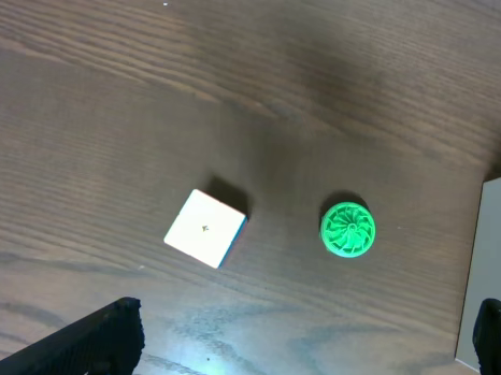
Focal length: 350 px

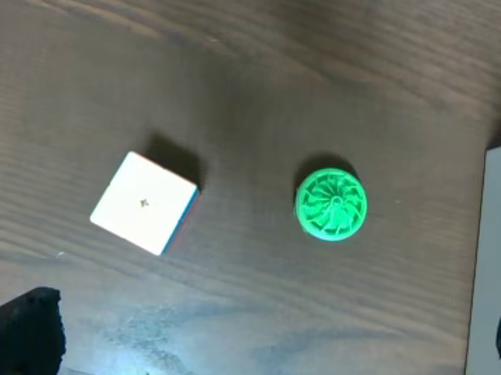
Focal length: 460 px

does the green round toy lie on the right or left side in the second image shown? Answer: right
